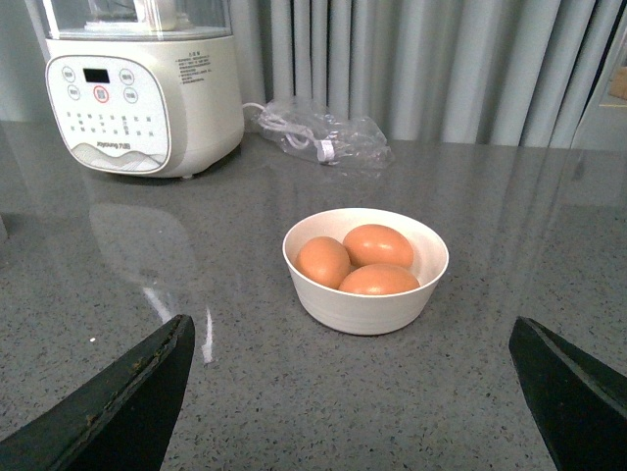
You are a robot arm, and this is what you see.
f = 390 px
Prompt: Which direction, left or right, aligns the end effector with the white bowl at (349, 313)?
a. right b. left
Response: a.

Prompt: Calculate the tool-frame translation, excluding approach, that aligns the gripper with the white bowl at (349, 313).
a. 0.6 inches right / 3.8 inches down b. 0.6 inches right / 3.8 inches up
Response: a.

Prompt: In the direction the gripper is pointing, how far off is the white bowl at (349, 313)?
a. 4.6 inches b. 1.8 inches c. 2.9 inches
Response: a.

